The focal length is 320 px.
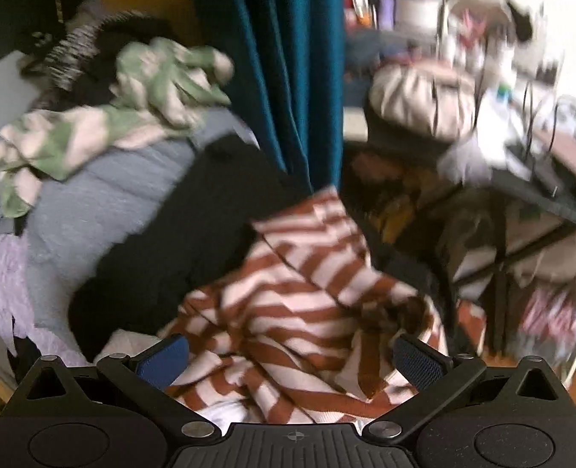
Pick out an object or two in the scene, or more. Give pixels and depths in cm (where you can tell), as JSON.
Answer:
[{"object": "curtain", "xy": [282, 70], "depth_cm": 37.0}, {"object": "cluttered counter", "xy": [571, 211]}]

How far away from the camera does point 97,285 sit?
1.008 feet

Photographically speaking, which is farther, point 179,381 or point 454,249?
point 454,249

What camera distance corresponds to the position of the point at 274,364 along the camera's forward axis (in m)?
0.227

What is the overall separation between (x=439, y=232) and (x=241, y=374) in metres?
1.120

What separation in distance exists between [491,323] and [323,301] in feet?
3.309

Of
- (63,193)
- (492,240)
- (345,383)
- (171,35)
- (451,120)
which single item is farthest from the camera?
(492,240)

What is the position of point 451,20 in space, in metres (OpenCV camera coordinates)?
(0.415, -0.566, 0.605)

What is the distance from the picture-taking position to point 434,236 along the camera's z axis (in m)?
1.154

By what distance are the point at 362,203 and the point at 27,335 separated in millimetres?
855

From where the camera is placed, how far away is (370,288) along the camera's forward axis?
0.278 m

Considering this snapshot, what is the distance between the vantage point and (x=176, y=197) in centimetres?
35.4

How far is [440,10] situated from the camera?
0.561m

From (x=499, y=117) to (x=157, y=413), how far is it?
0.736 m

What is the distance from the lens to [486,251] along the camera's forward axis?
2.891ft

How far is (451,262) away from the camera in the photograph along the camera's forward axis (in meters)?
0.991

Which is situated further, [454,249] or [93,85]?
[454,249]

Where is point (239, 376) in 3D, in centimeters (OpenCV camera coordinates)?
(-3.9, 11.0, 22.8)
